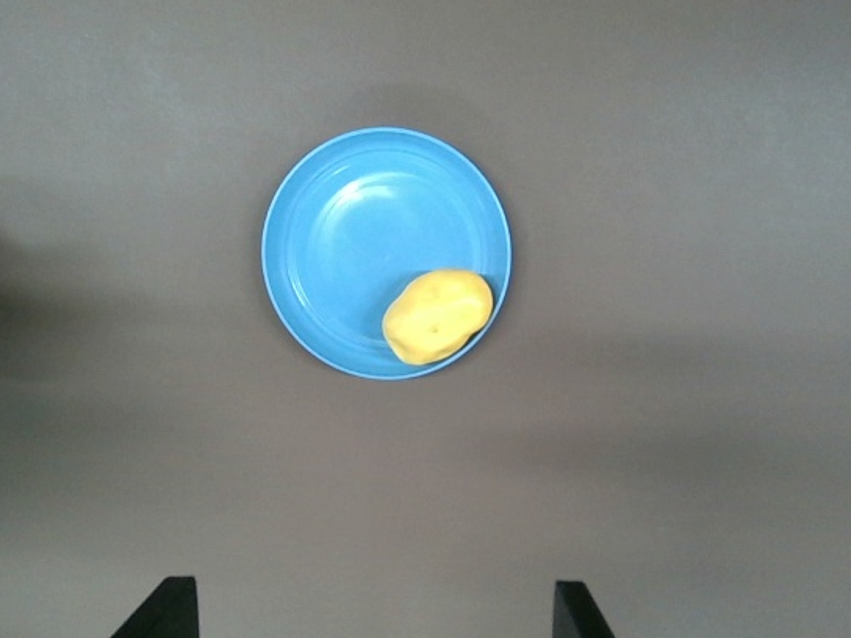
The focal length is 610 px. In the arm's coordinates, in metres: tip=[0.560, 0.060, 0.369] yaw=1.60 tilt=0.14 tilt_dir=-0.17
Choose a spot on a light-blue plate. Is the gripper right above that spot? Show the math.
Light-blue plate: at (380, 207)
Going straight down, the gripper lands at: (414, 347)
Offset right in the picture ≈ -0.027 m
Offset up in the picture ≈ 0.108 m
Picture right, in the arm's axes = (cos(yaw), sin(yaw)) = (cos(1.60), sin(1.60)) = (-0.029, 1.000)
Picture up, in the arm's axes = (-sin(yaw), cos(yaw)) = (-1.000, -0.029)
Move = offset right × picture right + offset up × picture up = -0.027 × (-0.029, 1.000) + 0.108 × (-1.000, -0.029) = (-0.107, -0.030) m
New position = tip + move = (0.560, 0.060) + (-0.107, -0.030) = (0.453, 0.030) m
Distance to move = √((-0.107)² + (-0.030)²) = 0.111 m
Lined up (within 0.02 m)? 0.111 ≥ 0.02, so no
